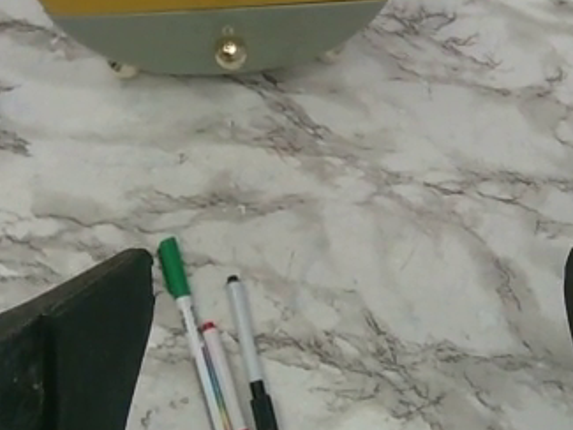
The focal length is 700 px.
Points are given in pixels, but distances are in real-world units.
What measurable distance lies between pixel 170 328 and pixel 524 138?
30.0 cm

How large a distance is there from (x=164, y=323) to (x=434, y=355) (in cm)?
17.8

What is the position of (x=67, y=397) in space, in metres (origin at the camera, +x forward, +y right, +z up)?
(0.114, -0.033, -0.028)

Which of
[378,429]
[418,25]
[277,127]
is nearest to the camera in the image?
[378,429]

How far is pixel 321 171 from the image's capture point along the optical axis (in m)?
0.51

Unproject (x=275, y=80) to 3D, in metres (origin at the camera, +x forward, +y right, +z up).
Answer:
(0.540, -0.008, 0.104)

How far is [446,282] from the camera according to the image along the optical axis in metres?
0.48

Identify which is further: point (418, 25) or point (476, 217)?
point (418, 25)

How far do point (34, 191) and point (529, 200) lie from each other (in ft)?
1.16

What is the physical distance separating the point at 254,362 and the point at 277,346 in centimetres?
2.0

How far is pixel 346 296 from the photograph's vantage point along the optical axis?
478mm

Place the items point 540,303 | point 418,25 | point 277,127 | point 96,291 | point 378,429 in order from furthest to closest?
1. point 418,25
2. point 277,127
3. point 540,303
4. point 378,429
5. point 96,291

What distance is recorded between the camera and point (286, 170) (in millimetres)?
512

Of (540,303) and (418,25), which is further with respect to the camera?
(418,25)

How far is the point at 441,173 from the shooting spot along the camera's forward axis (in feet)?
1.69

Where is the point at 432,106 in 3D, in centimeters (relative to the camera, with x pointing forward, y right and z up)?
(53.7, 11.5, 8.6)

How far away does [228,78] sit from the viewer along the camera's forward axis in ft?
1.77

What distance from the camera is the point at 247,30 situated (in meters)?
0.47

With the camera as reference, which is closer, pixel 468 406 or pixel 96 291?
pixel 96 291

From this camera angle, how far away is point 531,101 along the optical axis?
543 millimetres

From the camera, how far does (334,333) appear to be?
1.538ft

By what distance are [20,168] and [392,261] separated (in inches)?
10.41
